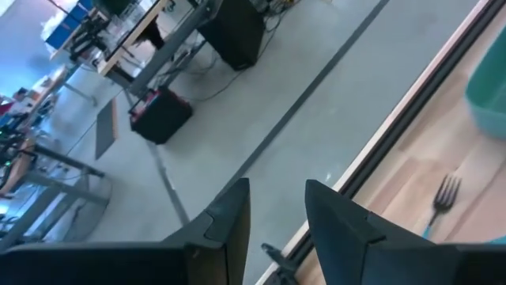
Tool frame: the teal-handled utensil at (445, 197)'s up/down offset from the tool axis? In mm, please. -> Down 140 mm
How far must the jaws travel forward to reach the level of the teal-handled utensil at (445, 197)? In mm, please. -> 222 mm
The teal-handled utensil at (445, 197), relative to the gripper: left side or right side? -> Right
